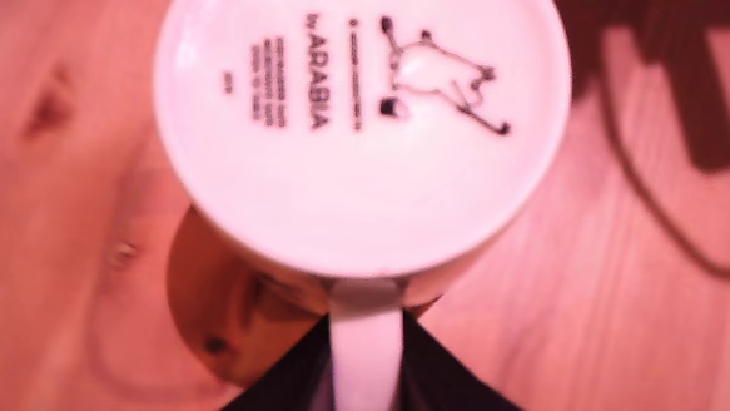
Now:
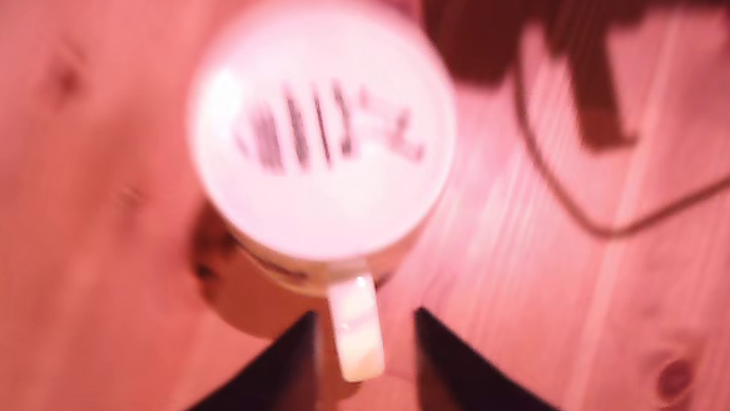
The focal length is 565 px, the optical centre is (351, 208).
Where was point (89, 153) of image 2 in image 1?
[71, 197]
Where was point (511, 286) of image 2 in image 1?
[617, 351]
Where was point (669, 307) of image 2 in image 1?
out of view
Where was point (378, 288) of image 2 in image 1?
hidden
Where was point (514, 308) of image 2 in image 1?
[623, 381]
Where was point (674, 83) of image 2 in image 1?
out of view
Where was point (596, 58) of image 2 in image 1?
[696, 58]
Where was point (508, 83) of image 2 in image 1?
[594, 93]
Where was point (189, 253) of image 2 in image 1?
[198, 321]
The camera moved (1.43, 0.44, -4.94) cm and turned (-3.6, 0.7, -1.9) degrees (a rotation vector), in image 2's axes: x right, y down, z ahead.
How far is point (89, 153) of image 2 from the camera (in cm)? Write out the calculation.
Same point in image 1: (71, 197)
Lens distortion: small
Without the rotation = (71, 197) rotated by (3.6, -0.7, 1.9) degrees = (62, 152)
Parallax in x = 62 - 89 = -27 px
Pixels from centre = 62 - 351 = -289 px
Depth = (focal length * move right - pixels from centre * move ahead) / parallax = (565 * 1.43 - (-289) * (-4.94)) / (-27) = (807.95 - 1427.66) / (-27) = -619.71 / (-27) = 23.0 cm
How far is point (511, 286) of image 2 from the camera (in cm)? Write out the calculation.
Same point in image 1: (617, 351)
Lens distortion: small
Without the rotation = (617, 351) rotated by (3.6, -0.7, 1.9) degrees = (601, 321)
Parallax in x = 601 - 511 = 90 px
Pixels from centre = 601 - 351 = 250 px
Depth = (focal length * move right - pixels from centre * move ahead) / parallax = (565 * 1.43 - 250 * (-4.94)) / 90 = (807.95 - (-1235)) / 90 = 2042.95 / 90 = 22.7 cm
